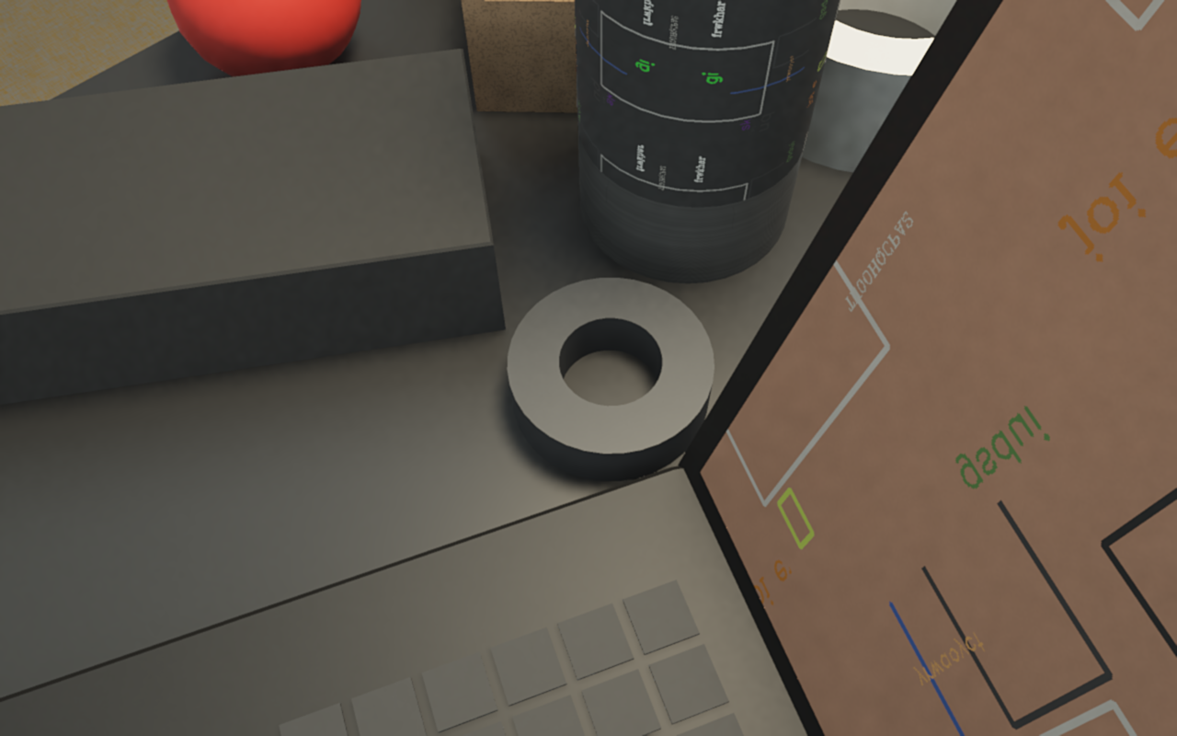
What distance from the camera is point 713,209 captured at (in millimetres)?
311

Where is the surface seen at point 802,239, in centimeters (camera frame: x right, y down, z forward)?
(7.6, -4.6, 35.3)

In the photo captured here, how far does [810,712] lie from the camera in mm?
250

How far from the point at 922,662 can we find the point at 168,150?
265 mm

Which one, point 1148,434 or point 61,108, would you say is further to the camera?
point 61,108

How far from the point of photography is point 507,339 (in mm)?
332

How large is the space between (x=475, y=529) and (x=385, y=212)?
3.93 inches

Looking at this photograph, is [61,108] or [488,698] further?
[61,108]

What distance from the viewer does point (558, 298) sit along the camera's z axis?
317mm

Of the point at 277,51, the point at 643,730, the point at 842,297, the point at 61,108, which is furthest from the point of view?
the point at 277,51

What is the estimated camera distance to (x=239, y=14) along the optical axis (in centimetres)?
34.8

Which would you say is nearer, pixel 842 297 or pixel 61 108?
pixel 842 297

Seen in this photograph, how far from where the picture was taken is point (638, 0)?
0.824 ft

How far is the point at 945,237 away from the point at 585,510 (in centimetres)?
14.0

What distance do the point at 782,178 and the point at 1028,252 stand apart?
155 mm

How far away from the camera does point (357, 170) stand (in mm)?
309

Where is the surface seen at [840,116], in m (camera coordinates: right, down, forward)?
(0.089, -0.089, 0.350)

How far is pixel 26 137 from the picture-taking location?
0.318 meters

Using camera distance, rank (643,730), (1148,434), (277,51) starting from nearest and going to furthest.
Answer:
(1148,434) < (643,730) < (277,51)

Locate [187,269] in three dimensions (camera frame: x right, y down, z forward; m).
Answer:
(-0.118, -0.029, 0.290)

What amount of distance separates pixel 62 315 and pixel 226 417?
57 millimetres

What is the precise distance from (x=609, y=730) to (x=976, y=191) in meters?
0.160

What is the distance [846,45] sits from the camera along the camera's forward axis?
0.336m
